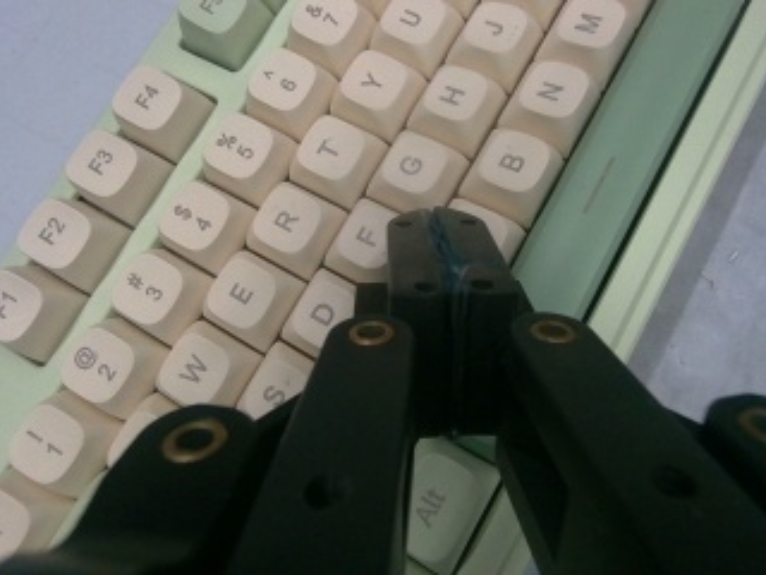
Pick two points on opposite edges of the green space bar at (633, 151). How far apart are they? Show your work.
Actual size: about 1.7 cm
Edges: (589, 129), (662, 165)
Apparent size = sqrt((662 - 589)^2 + (165 - 129)^2) = 81 px
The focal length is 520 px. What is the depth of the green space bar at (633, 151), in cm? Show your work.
Depth = focal length * actual size / apparent size = 520 * 1.7 / 81 = 10.9 cm
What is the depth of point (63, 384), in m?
0.116
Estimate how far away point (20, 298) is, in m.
0.115
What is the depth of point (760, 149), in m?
0.130
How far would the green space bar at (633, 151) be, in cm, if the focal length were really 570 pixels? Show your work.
Depth = focal length * actual size / apparent size = 570 * 1.7 / 81 = 12.0 cm
